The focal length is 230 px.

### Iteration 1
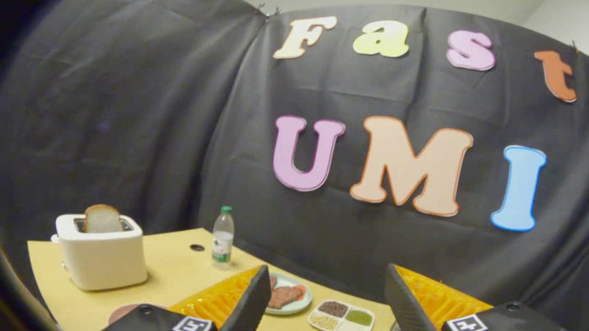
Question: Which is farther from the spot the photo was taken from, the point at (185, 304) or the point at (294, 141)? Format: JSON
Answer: {"answer": "point at (294, 141)"}

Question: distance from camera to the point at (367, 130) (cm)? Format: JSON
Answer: {"answer_cm": 71.3}

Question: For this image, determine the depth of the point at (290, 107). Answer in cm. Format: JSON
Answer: {"answer_cm": 88.7}


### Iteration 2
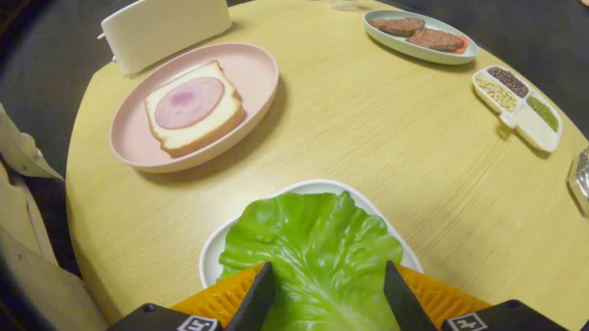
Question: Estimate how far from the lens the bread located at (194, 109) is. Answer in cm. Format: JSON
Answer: {"answer_cm": 21.6}

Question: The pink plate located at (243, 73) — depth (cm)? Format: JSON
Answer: {"answer_cm": 26.7}

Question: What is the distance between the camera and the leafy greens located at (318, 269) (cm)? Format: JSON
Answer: {"answer_cm": 13.2}

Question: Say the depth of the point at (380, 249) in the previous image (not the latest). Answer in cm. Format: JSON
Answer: {"answer_cm": 64.5}


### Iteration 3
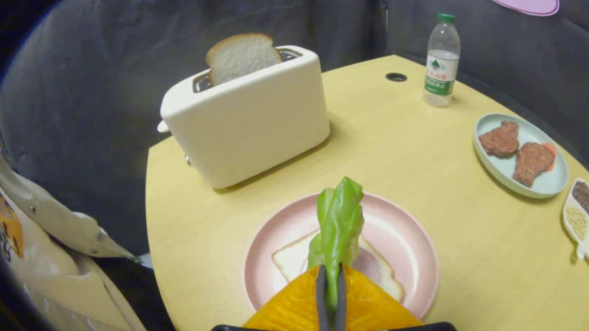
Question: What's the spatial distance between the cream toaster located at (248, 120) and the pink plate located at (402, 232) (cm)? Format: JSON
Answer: {"answer_cm": 23.5}

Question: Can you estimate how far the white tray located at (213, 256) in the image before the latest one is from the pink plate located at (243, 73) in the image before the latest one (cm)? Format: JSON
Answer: {"answer_cm": 23.3}

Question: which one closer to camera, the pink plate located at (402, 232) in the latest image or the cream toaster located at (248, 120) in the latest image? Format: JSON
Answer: {"answer": "pink plate"}

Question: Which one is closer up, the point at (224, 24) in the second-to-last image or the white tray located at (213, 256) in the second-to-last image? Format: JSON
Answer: {"answer": "white tray located at (213, 256) in the second-to-last image"}

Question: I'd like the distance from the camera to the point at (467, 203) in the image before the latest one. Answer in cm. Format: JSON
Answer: {"answer_cm": 17.3}

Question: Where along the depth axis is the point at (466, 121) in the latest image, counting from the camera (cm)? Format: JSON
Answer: {"answer_cm": 36.0}

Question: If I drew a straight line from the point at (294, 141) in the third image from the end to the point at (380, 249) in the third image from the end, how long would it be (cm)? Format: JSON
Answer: {"answer_cm": 52.0}

